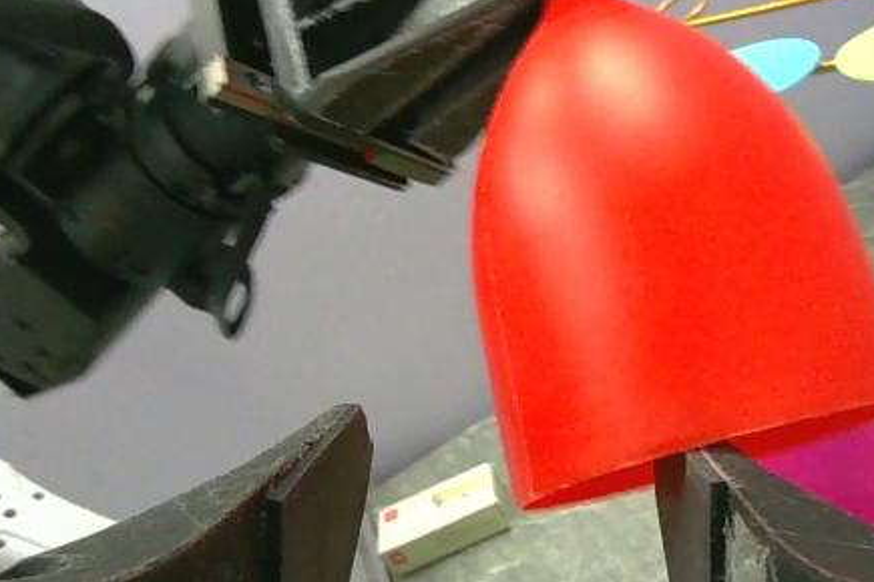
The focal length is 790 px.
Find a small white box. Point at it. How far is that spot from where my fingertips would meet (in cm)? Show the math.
Where the fingertips would meet: pixel (524, 414), depth ≈ 14.9 cm
Small white box: pixel (457, 512), depth ≈ 66.4 cm
Forward = object depth - fingertip depth = 66.4 - 14.9 = 51.5 cm
Right of the fingertips ≈ -6.8 cm
Down from the fingertips ≈ 14.1 cm
Straight-line distance = sqrt(forward^2 + right^2 + down^2) = sqrt(51.5^2 + (-6.8)^2 + 14.1^2) = 53.8 cm
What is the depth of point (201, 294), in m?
0.293
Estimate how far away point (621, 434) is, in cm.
12.5
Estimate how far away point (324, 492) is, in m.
0.117
